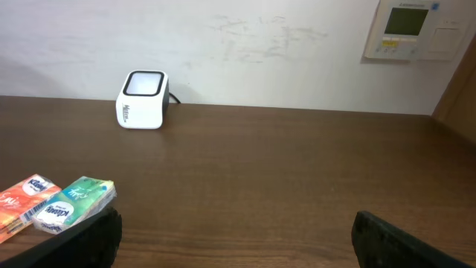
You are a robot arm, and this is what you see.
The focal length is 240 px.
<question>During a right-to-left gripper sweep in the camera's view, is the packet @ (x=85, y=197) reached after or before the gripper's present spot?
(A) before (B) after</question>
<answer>B</answer>
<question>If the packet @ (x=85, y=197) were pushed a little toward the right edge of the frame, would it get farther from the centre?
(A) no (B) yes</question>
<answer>A</answer>
